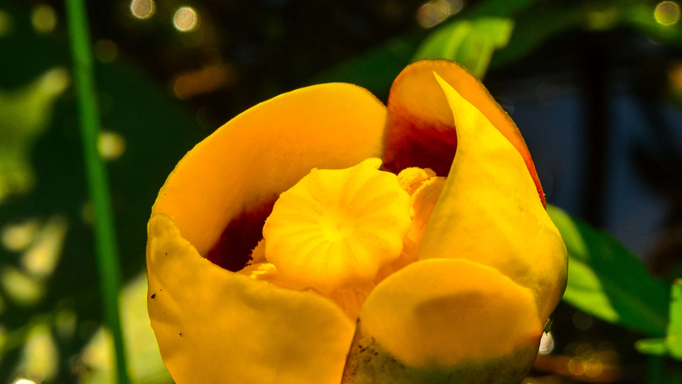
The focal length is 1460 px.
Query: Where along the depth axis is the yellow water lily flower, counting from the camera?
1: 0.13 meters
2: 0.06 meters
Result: 1: 0.13 meters
